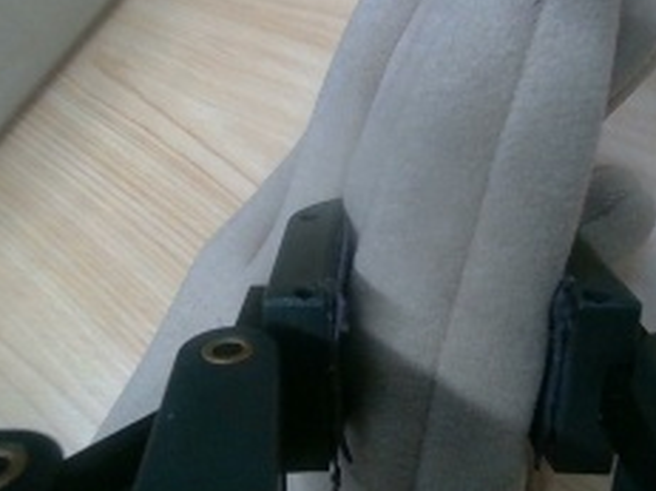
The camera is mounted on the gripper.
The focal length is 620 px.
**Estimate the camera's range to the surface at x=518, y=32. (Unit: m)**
around 0.079 meters

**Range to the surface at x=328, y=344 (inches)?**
around 3.0 inches

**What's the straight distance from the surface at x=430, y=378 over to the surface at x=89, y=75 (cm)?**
around 21.1 centimeters

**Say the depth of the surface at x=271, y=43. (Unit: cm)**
around 21.5 centimeters

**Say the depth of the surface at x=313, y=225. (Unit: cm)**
around 9.6 centimeters

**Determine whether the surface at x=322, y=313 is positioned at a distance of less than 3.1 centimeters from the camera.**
no

